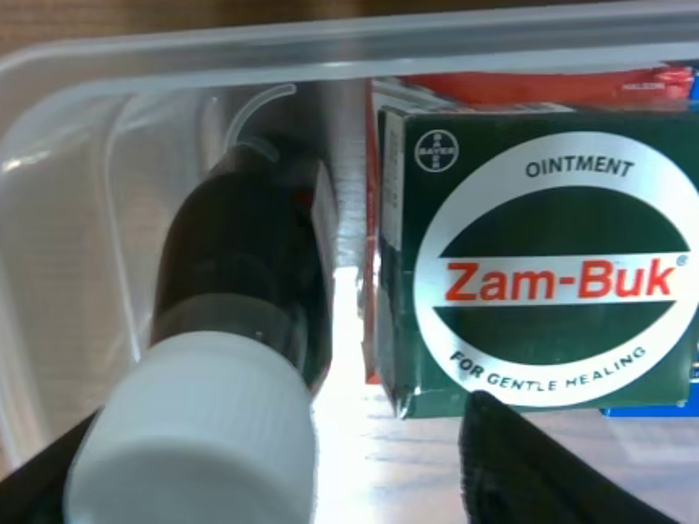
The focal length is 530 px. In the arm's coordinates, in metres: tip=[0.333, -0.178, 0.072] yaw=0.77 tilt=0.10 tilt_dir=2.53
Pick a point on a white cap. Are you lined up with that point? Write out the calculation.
White cap: pixel (198, 451)
Going straight down, the gripper lands at: (294, 246)
Offset right in the picture ≈ -0.009 m
Offset up in the picture ≈ 0.022 m (as if seen from straight overhead; perspective puts the point's pixel below the landing spot)
Picture right, in the arm's axes = (cos(yaw), sin(yaw)) = (cos(0.77), sin(0.77)) = (0.718, 0.696)
Picture up, in the arm's axes = (-sin(yaw), cos(yaw)) = (-0.696, 0.718)
Move = offset right × picture right + offset up × picture up = -0.009 × (0.718, 0.696) + 0.022 × (-0.696, 0.718) = (-0.022, 0.010) m
Goal = tip + move = (0.333, -0.178) + (-0.022, 0.010) = (0.311, -0.168) m
Distance to move = √((-0.022)² + 0.010²) = 0.024 m
Lined up (within 0.02 m)? 0.024 ≥ 0.02, so no
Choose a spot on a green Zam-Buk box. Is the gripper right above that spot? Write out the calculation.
Green Zam-Buk box: pixel (555, 210)
Going straight down, the gripper lands at: (294, 246)
Offset right in the picture ≈ 0.050 m
Offset up in the picture ≈ 0.035 m
Picture right, in the arm's axes = (cos(yaw), sin(yaw)) = (cos(0.77), sin(0.77)) = (0.718, 0.696)
Picture up, in the arm's axes = (-sin(yaw), cos(yaw)) = (-0.696, 0.718)
Move = offset right × picture right + offset up × picture up = 0.050 × (0.718, 0.696) + 0.035 × (-0.696, 0.718) = (0.012, 0.060) m
Goal = tip + move = (0.333, -0.178) + (0.012, 0.060) = (0.345, -0.118) m
Distance to move = √(0.012² + 0.060²) = 0.061 m
Lined up (within 0.02 m)? 0.061 ≥ 0.02, so no
